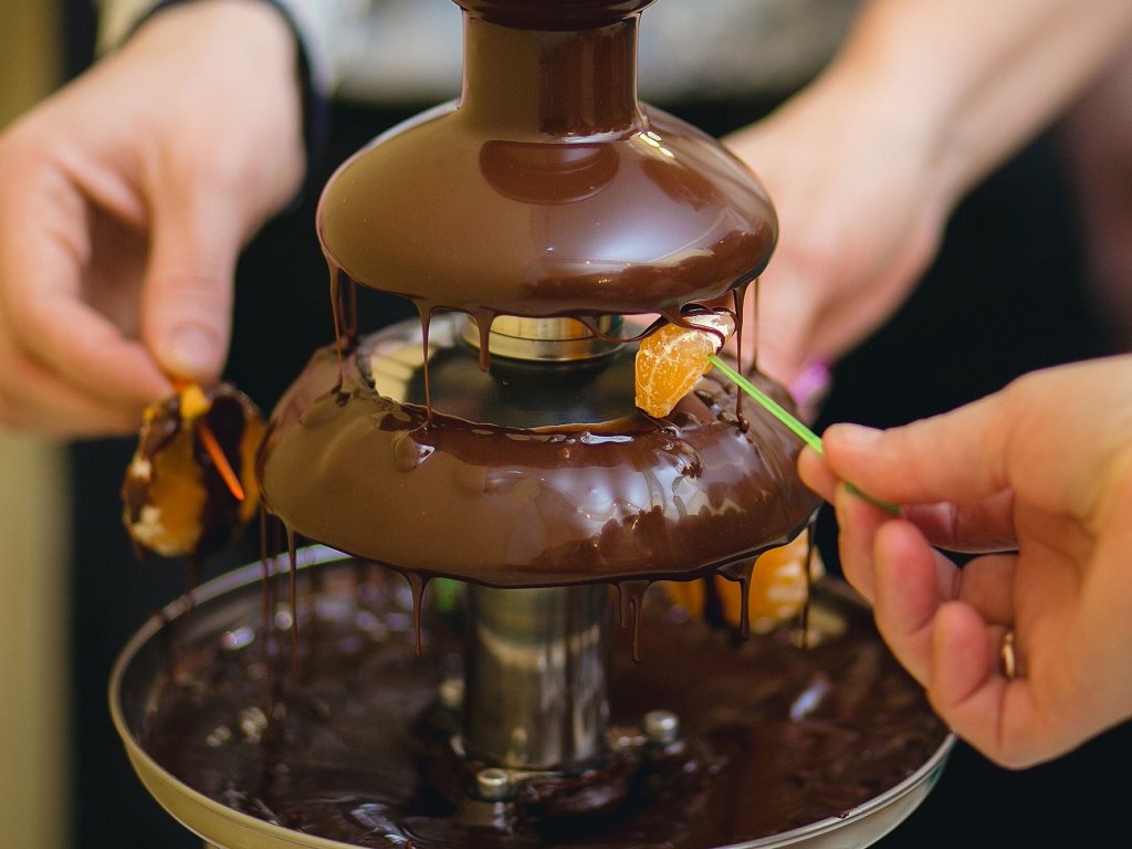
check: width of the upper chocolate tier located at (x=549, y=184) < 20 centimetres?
yes
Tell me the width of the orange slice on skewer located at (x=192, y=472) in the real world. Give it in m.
I'd say 0.04 metres.
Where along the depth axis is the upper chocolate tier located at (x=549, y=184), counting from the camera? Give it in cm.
The camera is 50 centimetres from the upper chocolate tier located at (x=549, y=184).
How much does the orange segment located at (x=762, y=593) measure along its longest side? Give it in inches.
Probably 2 inches.
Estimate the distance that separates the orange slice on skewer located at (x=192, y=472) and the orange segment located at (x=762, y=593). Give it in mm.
Looks like 173 millimetres.
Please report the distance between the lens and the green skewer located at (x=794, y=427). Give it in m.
0.53 metres or so.
